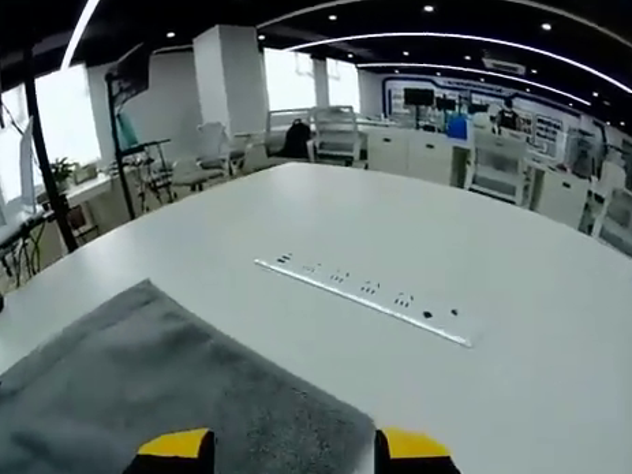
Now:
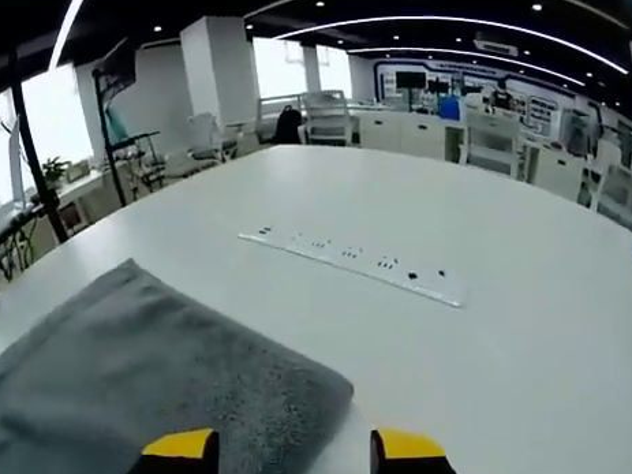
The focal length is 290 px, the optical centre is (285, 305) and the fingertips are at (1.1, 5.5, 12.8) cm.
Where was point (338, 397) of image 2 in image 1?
[361, 437]
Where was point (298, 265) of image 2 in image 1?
[317, 298]
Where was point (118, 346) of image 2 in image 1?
[140, 373]
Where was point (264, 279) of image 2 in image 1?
[285, 312]
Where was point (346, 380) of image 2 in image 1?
[369, 419]
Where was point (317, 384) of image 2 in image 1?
[343, 423]
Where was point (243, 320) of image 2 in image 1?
[270, 355]
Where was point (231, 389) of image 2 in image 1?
[261, 425]
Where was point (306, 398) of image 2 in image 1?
[332, 436]
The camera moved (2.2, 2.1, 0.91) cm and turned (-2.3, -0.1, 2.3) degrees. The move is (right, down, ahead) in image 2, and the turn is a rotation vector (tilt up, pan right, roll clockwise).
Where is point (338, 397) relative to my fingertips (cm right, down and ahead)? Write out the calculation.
Same point in image 1: (361, 437)
Lens distortion: too large to triangulate
Estimated depth ≈ 17.3 cm
Right of the camera ≈ 3.3 cm
Down from the camera ≈ 5.8 cm
Offset = (right, down, depth) − fingertips = (3.3, 5.8, 17.3) − (1.1, 5.5, 12.8) = (2.2, 0.3, 4.5) cm
Would the fingertips close on that exact spot? no
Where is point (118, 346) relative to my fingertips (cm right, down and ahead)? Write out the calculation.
Same point in image 1: (140, 373)
Lens distortion: too large to triangulate
Estimated depth ≈ 23.3 cm
Right of the camera ≈ -15.4 cm
Down from the camera ≈ 3.8 cm
Offset = (right, down, depth) − fingertips = (-15.4, 3.8, 23.3) − (1.1, 5.5, 12.8) = (-16.5, -1.7, 10.5) cm
Would the fingertips close on that exact spot? no
